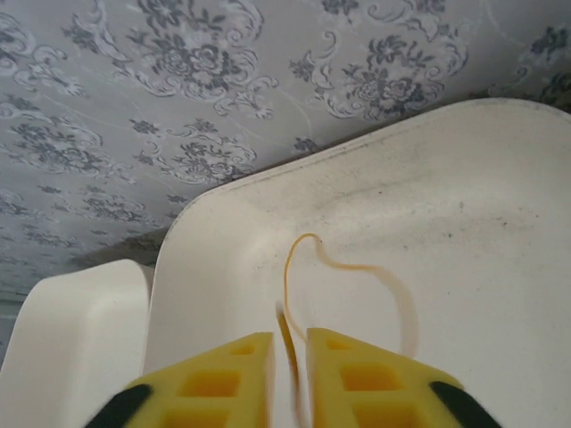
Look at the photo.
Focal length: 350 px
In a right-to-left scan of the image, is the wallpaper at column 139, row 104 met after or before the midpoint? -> After.
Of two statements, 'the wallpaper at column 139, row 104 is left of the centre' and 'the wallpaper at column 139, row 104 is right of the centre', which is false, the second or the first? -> The second.
